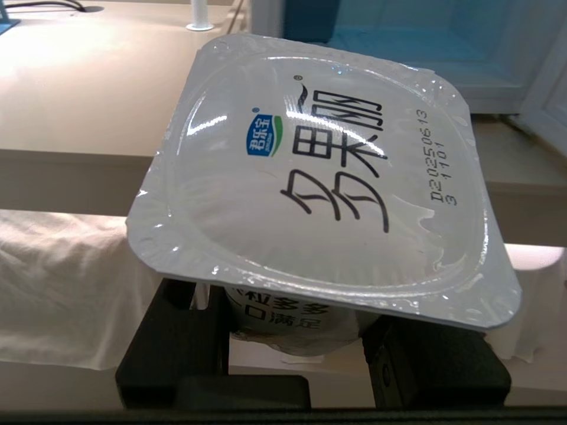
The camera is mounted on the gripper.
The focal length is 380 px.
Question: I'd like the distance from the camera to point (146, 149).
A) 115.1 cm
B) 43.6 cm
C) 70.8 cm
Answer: B)

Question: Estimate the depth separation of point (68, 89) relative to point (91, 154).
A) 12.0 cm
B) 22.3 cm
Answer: A)

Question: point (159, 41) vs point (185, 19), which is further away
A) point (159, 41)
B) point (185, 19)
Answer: B)

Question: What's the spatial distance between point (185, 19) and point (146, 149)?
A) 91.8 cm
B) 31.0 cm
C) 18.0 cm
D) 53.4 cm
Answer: D)

